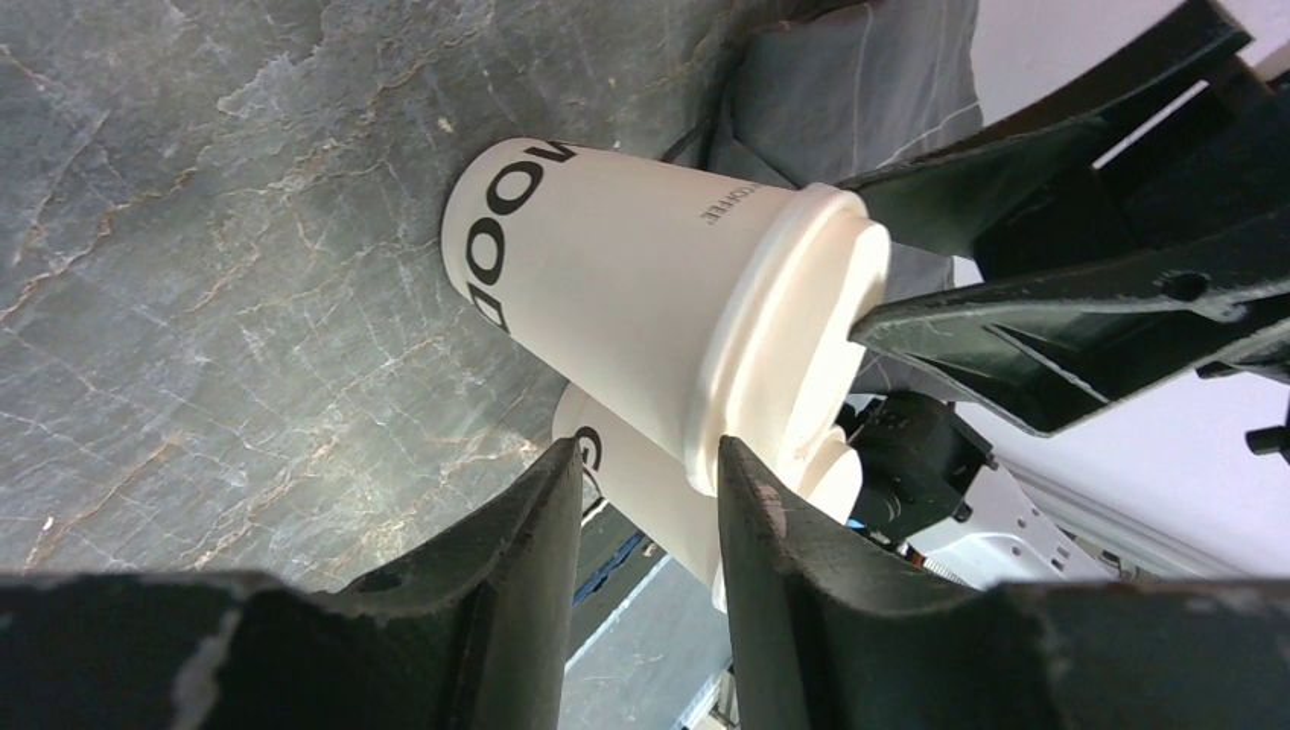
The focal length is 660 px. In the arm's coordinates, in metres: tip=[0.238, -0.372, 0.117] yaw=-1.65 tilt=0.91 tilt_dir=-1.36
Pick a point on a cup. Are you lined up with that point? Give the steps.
Cup: at (683, 280)
Going straight down, the gripper lands at: (380, 298)
Error right in the picture: about 0.025 m
Error up in the picture: about 0.029 m
Picture right, in the arm's axes = (cos(yaw), sin(yaw)) = (cos(-1.65), sin(-1.65)) = (-0.079, -0.997)
Picture up, in the arm's axes = (-sin(yaw), cos(yaw)) = (0.997, -0.079)
Move = error right * picture right + error up * picture up = 0.025 * (-0.079, -0.997) + 0.029 * (0.997, -0.079) = (0.027, -0.027) m
New position = tip + move = (0.238, -0.372) + (0.027, -0.027) = (0.265, -0.399) m
Distance to move = sqrt(0.027^2 + (-0.027)^2) = 0.038 m
Lined up (within 0.02 m)? 0.038 >= 0.02, so no
